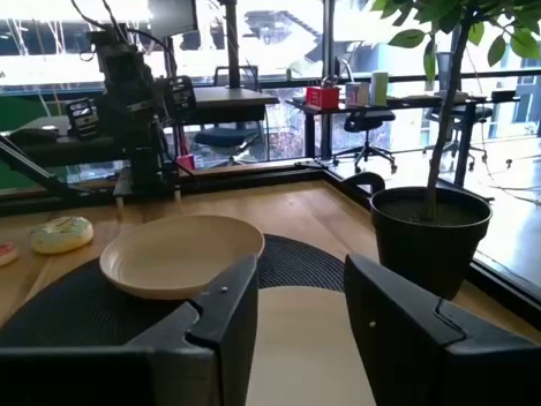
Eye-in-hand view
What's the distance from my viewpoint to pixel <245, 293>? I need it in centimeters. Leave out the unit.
8.0

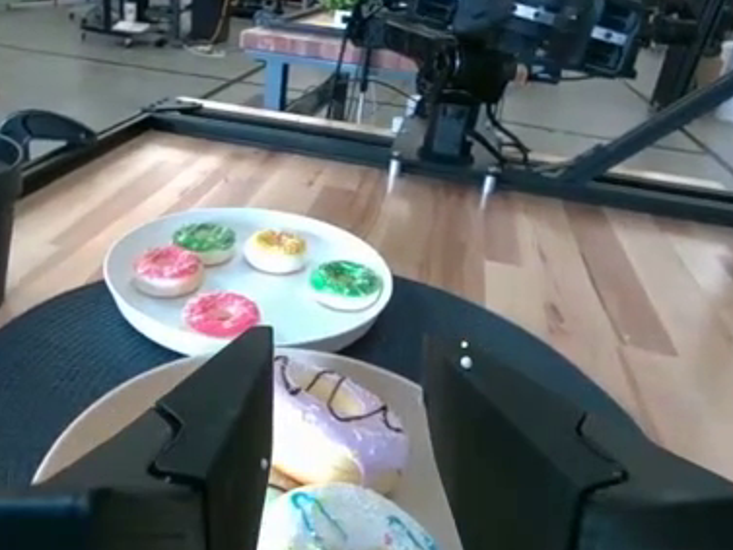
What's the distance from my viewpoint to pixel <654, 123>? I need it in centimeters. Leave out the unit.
70.2

